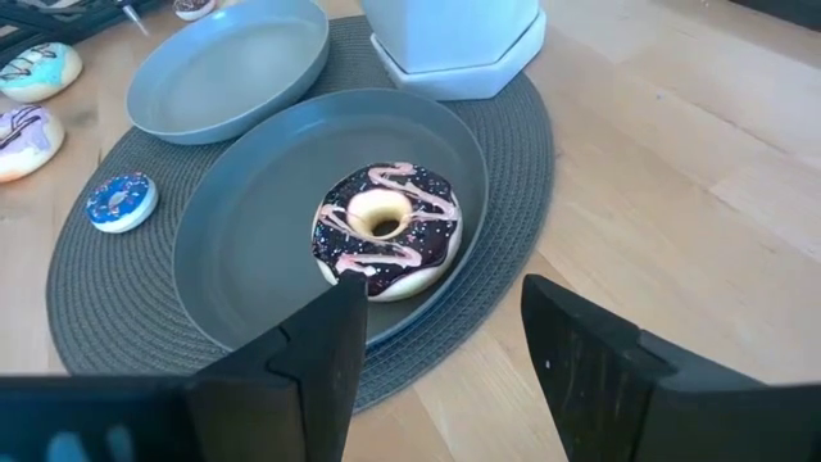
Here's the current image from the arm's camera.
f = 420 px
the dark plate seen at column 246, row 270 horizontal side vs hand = Left
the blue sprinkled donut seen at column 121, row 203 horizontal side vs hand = Left
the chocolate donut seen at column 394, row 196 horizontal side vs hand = Left
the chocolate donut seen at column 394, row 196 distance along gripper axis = 127 mm
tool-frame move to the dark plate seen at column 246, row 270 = Left by 113 mm, then down by 58 mm, then forward by 138 mm
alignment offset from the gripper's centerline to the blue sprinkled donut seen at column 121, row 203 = Left by 222 mm, then down by 30 mm
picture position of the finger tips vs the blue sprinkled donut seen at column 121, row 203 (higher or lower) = Lower
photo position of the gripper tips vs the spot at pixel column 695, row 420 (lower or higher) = Higher
